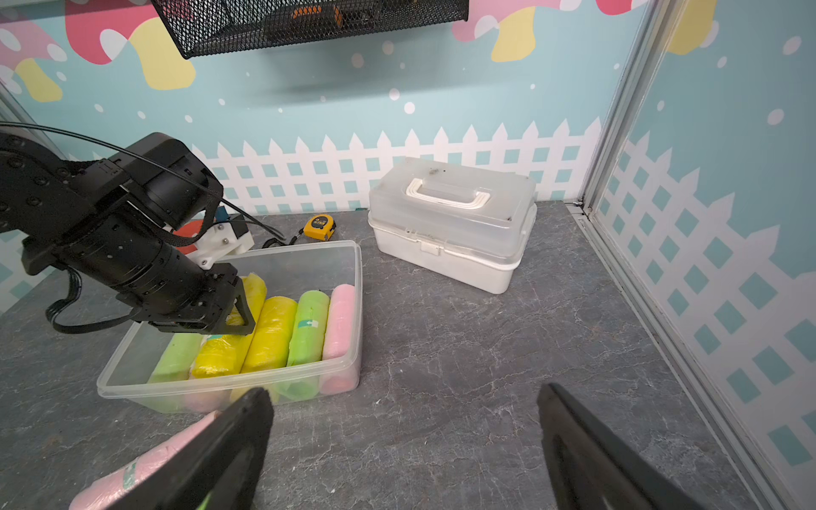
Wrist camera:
The distance separating the yellow roll located at (267,355) from the fingertips is 339 millimetres.
The left/right displacement of the box located at (301,277) relative to the tool tip is 175 millimetres left.
Along the camera's viewing axis, the box located at (301,277) is 490 millimetres out.
